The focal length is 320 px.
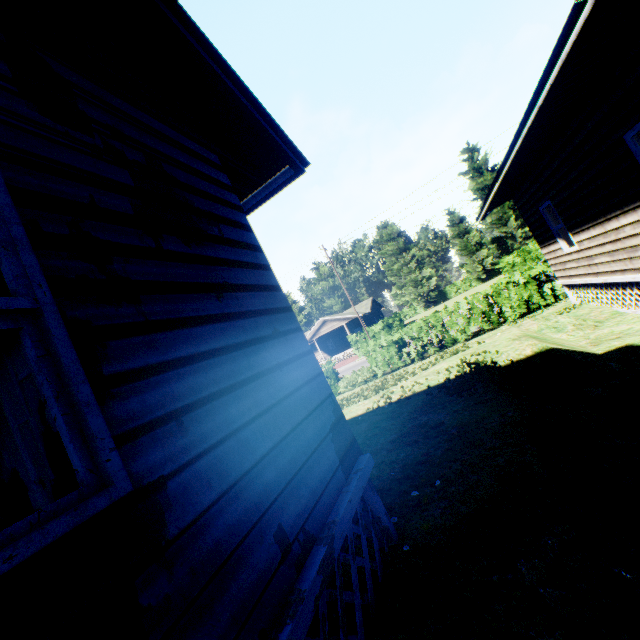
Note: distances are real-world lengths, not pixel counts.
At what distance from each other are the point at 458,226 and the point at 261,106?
7249cm

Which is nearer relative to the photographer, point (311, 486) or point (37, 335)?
point (37, 335)

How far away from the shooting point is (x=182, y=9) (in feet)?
8.55

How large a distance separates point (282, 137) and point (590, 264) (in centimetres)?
908

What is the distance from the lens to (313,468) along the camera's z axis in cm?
231

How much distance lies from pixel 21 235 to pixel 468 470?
158 inches

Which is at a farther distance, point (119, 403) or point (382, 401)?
point (382, 401)

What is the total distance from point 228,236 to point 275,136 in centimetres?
172

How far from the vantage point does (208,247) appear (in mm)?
2467

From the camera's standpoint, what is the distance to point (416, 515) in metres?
3.10

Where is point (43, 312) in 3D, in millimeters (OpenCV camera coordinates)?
(-1088, -30, 1259)

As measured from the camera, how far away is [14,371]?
4746 mm

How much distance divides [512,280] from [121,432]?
1600 cm

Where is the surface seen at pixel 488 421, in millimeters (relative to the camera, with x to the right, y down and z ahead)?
(2248, 1354, 4270)

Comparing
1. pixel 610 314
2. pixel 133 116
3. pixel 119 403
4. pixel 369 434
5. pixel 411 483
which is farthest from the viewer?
pixel 610 314

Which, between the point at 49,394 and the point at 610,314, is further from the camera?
the point at 610,314

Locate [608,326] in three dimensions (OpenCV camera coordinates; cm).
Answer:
(709, 16, 786)

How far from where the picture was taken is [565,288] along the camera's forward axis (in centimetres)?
1138

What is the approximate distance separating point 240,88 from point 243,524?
377 cm

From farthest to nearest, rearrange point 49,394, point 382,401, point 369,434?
point 382,401, point 369,434, point 49,394

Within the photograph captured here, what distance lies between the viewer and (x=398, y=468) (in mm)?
4207

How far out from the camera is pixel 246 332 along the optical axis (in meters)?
2.38

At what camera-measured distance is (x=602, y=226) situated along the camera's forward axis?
714 centimetres
